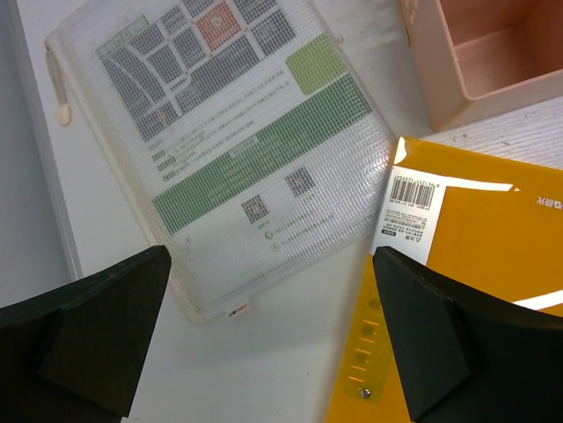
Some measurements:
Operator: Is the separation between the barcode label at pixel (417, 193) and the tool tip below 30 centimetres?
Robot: Yep.
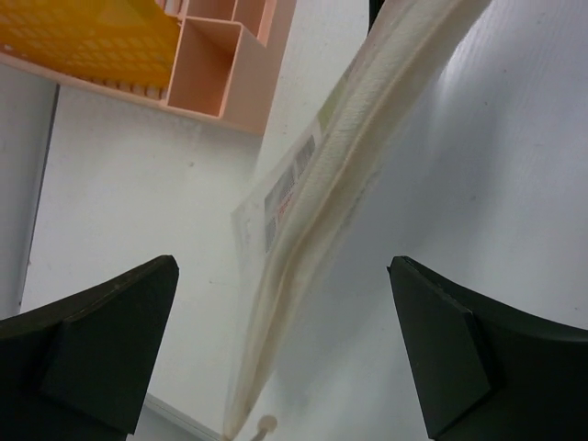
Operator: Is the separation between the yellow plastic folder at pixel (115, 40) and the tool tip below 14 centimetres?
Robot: Nope.
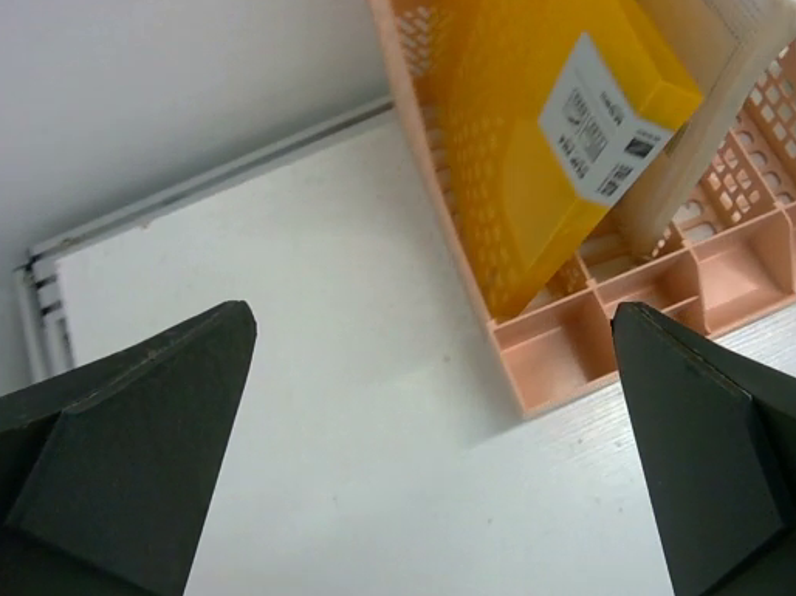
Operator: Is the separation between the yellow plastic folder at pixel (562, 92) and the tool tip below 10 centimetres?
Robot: Nope.
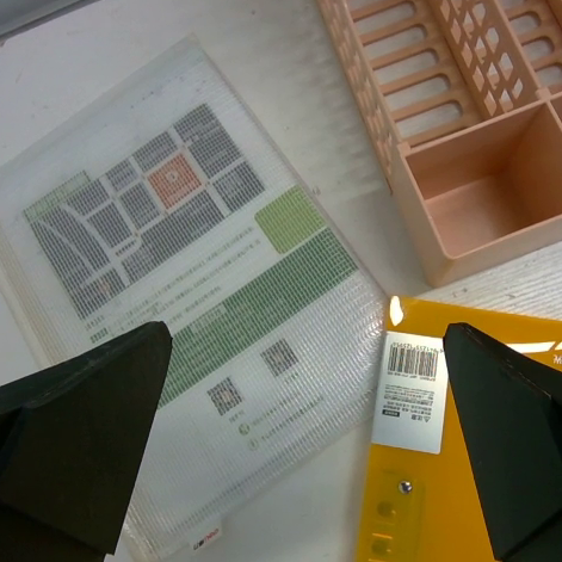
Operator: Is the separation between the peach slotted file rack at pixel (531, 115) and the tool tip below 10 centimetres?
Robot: Nope.
